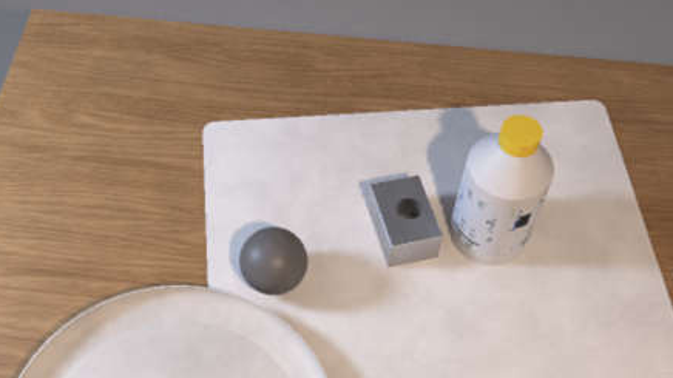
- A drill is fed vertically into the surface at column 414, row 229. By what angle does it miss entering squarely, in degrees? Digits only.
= 0
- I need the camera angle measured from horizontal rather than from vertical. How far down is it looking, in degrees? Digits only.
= 53
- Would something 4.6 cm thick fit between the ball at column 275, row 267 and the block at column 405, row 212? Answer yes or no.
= Yes.
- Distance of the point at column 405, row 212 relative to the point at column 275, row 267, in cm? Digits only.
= 13.9
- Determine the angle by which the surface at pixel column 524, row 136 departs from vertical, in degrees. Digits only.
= 90
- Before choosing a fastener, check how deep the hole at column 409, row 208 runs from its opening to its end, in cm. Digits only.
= 2.5
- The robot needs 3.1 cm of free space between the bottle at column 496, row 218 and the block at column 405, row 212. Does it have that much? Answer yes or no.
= No.
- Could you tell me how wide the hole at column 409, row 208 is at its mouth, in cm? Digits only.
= 2.2
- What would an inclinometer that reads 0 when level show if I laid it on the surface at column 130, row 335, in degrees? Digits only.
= 2
